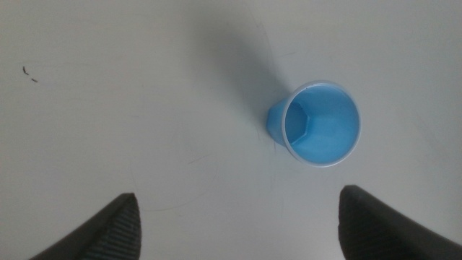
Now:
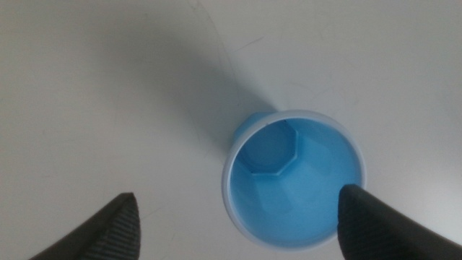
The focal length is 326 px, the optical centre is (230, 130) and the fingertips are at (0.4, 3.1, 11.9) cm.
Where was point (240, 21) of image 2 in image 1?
[283, 39]
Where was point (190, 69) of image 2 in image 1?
[248, 63]
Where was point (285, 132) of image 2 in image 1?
[301, 115]
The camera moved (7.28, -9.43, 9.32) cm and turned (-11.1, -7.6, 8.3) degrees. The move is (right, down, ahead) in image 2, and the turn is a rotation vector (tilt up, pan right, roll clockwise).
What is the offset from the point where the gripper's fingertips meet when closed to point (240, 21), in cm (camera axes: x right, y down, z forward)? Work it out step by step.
In image 1: (283, 39)
Lens distortion: small
With the camera's turn undone = (283, 39) rotated by (11.1, 7.6, -8.3) degrees = (315, -49)
Disparity in x = 315 - 240 = 75 px
Pixels from centre = 315 - 230 = 85 px
Depth = (focal length * move right - pixels from centre * move ahead) / disparity = (326 * 7.28 - 85 * 9.32) / 75 = (2373.28 - 792.2) / 75 = 1581.08 / 75 = 21.1 cm
Right of the camera = (x - centre x) * depth / focal length = (240 - 230) * 21.1 / 326 = 0.6 cm
Down from the camera = (y - centre y) * depth / focal length = (21 - 130) * 21.1 / 326 = -7.1 cm
Offset = (right, down, depth) - fingertips = (0.6, -7.1, 21.1) - (0.4, 3.1, 11.9) = (0.2, -10.2, 9.2) cm
If I closed now, would that point be between the fingertips? no
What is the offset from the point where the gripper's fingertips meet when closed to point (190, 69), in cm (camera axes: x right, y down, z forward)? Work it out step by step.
In image 1: (248, 63)
Lens distortion: small
With the camera's turn undone = (248, 63) rotated by (11.1, 7.6, -8.3) degrees = (279, -13)
Disparity in x = 279 - 190 = 89 px
Pixels from centre = 279 - 230 = 49 px
Depth = (focal length * move right - pixels from centre * move ahead) / disparity = (326 * 7.28 - 49 * 9.32) / 89 = (2373.28 - 456.68) / 89 = 1916.6 / 89 = 21.5 cm
Right of the camera = (x - centre x) * depth / focal length = (190 - 230) * 21.5 / 326 = -2.6 cm
Down from the camera = (y - centre y) * depth / focal length = (69 - 130) * 21.5 / 326 = -4.0 cm
Offset = (right, down, depth) - fingertips = (-2.6, -4.0, 21.5) - (0.4, 3.1, 11.9) = (-3.0, -7.1, 9.6) cm
If I closed now, would that point be between the fingertips? no
